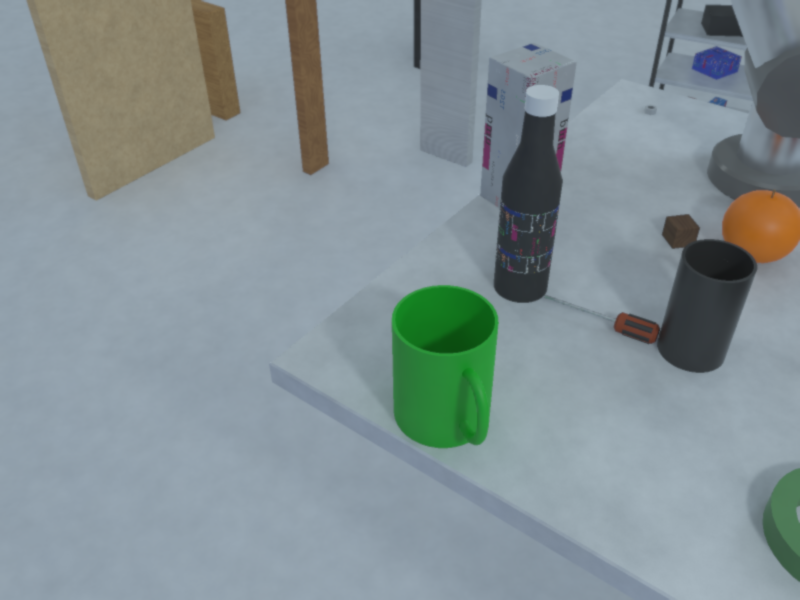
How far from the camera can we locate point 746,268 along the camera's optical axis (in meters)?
0.734

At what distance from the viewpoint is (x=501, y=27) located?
3863mm

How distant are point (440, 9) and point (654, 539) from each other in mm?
2242

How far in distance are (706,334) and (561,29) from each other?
11.208 ft

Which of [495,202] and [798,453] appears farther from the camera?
[495,202]

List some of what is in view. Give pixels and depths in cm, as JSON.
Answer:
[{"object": "screwdriver", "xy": [623, 323], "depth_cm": 79.9}, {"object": "bottle", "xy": [529, 204], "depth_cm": 77.2}]

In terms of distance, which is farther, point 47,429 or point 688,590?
point 47,429

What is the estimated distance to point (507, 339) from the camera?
81.0 cm

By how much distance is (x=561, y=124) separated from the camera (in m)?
0.928

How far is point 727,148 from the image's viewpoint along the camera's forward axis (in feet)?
3.392

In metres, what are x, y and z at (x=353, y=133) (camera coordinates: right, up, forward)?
(-0.181, 0.647, 3.058)

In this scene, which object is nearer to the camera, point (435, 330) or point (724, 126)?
point (435, 330)

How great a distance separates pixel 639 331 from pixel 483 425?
0.801 feet

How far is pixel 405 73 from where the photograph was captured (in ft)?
11.385

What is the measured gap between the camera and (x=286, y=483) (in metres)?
1.801

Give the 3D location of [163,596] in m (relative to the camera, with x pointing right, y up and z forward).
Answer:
(-0.479, -0.600, 1.592)

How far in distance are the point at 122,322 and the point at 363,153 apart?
44.91 inches

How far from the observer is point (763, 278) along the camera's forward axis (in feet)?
2.893
